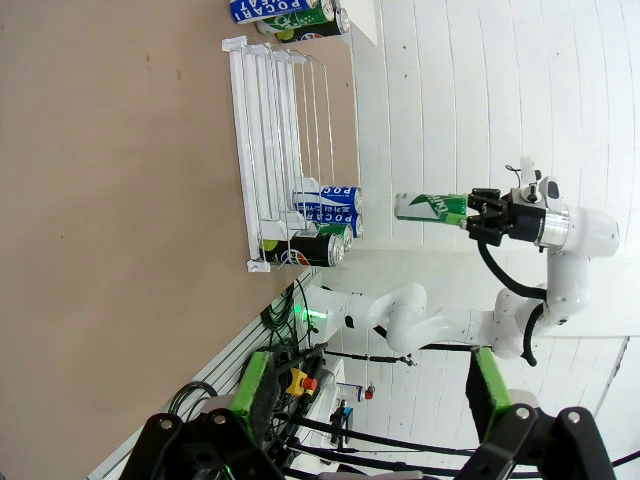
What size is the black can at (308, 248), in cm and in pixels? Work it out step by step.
True span ≈ 13.3 cm
Edges: (262, 247), (343, 250)
Apparent span = √((343 - 262)² + (250 - 247)²) = 81 px
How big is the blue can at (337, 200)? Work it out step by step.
True span ≈ 13.7 cm
Edges: (293, 200), (361, 200)
Apparent span = 361 - 293 = 68 px
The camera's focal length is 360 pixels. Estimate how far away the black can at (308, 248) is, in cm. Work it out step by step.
Depth = focal length · true span / apparent span = 360 · 13.3 / 81 = 59.1 cm
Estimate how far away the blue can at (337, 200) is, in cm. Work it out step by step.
Depth = focal length · true span / apparent span = 360 · 13.7 / 68 = 72.5 cm
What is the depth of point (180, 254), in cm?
44.5
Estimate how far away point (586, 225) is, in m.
0.517
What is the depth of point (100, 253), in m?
0.327
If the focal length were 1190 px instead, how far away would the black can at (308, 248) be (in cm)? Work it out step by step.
Depth = focal length · true span / apparent span = 1190 · 13.3 / 81 = 195.4 cm
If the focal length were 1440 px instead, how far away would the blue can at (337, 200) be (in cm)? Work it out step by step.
Depth = focal length · true span / apparent span = 1440 · 13.7 / 68 = 290.1 cm
